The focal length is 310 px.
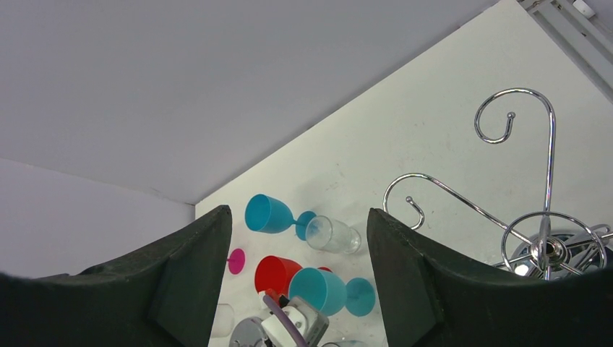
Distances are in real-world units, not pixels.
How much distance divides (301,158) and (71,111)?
562 mm

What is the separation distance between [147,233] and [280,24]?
762mm

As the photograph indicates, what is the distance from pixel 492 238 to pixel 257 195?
1.488 feet

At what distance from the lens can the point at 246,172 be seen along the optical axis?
1033 millimetres

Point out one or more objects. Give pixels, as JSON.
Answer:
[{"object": "rack", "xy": [538, 246]}]

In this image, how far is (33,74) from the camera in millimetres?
615

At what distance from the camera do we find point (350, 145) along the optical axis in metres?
0.783

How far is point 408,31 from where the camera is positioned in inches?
26.89

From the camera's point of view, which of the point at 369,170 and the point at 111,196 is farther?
the point at 111,196

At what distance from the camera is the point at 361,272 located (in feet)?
2.144

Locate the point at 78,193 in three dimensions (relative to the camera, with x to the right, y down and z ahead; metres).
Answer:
(-0.645, 0.058, 0.887)

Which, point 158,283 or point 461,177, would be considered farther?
point 461,177

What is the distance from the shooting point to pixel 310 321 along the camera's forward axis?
0.996ft

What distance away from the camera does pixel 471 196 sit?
561 millimetres

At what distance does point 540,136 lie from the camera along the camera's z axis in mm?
520

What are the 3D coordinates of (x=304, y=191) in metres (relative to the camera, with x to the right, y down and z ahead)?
(0.001, 0.048, 0.835)

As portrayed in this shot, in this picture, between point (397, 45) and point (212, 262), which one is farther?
point (397, 45)

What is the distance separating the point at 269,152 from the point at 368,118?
1.130 ft
